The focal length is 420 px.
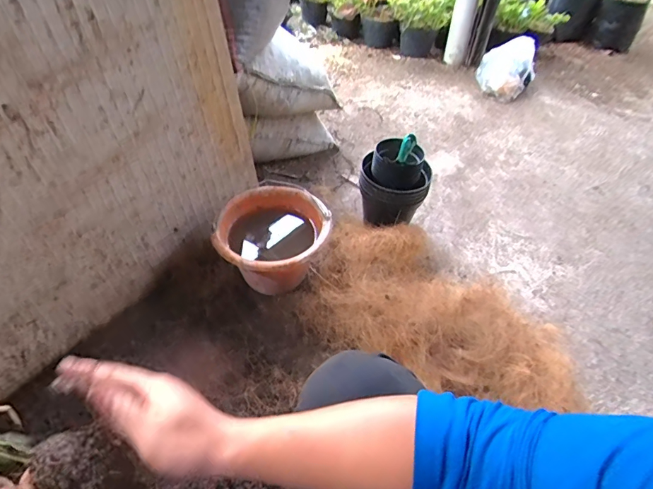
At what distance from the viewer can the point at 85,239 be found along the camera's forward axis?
0.796 m

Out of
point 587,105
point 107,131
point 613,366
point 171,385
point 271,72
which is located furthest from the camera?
point 587,105

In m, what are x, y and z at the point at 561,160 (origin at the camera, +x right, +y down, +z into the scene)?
(0.740, -0.264, 1.333)

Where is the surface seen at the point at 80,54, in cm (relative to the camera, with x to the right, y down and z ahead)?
(-39.5, -30.5, 67.8)

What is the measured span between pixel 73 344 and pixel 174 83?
1.829 feet

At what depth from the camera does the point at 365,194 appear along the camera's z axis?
1019 millimetres

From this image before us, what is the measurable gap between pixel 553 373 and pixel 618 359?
0.193 m

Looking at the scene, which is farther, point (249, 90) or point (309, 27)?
point (309, 27)

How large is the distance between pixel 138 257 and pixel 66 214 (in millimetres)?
177

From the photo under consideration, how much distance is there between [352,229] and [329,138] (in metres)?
0.444

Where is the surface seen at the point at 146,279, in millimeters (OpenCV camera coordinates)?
(-389, 76, 916)

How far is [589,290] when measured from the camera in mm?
1012

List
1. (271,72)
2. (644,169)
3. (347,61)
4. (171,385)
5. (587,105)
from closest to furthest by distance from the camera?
1. (171,385)
2. (271,72)
3. (644,169)
4. (587,105)
5. (347,61)

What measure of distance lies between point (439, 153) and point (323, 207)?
62.0 cm

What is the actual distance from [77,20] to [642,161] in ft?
5.139

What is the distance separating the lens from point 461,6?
1.718 meters

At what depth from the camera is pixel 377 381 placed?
0.424 meters

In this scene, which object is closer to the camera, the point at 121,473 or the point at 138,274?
the point at 121,473

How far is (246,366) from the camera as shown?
2.710ft

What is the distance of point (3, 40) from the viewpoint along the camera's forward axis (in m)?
0.597

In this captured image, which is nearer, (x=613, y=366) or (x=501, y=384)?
(x=501, y=384)

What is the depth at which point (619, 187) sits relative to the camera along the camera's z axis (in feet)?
4.191

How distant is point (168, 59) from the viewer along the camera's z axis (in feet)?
2.619
